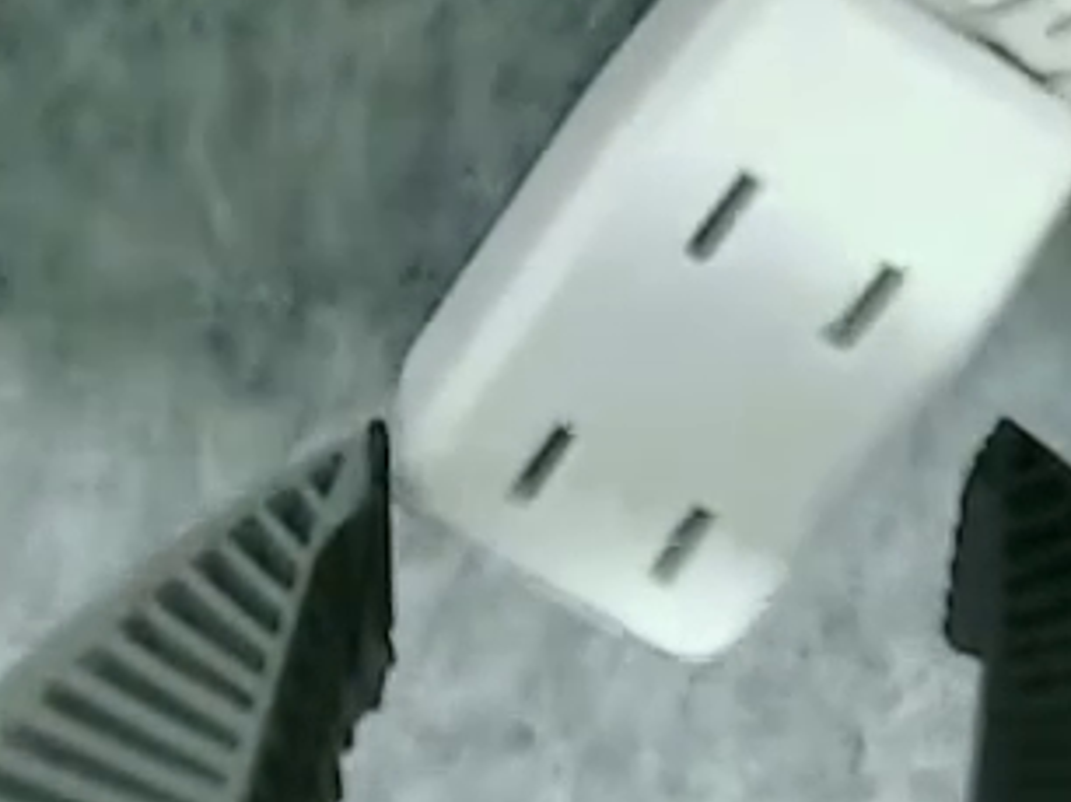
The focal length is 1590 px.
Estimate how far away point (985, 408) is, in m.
0.128
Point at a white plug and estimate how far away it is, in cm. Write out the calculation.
Position in the image: (803, 190)
Opposite edges: (529, 571), (926, 16)
Size in the image = √((926 - 529)² + (571 - 16)²) = 682 px
Real size ≈ 5.0 cm
Distance = focal length × real size / size in the image = 1590 × 5.0 / 682 = 11.7 cm
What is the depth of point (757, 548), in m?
0.122
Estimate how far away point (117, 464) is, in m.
0.133
